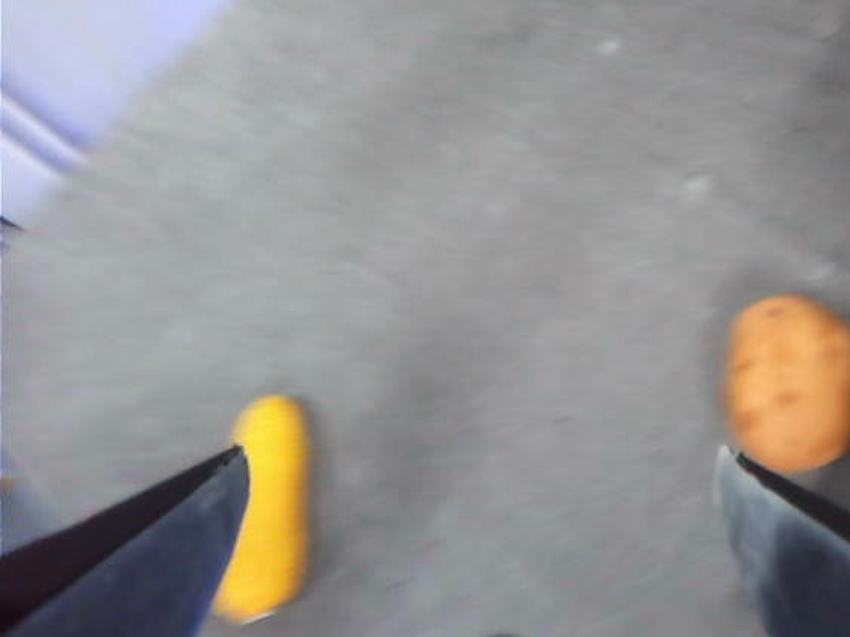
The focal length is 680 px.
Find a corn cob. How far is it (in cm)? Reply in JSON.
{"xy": [269, 504], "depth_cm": 41.0}
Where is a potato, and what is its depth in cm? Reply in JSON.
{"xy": [793, 382], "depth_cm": 33.2}
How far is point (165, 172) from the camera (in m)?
0.604
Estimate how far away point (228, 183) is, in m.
0.574
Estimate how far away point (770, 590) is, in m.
0.115
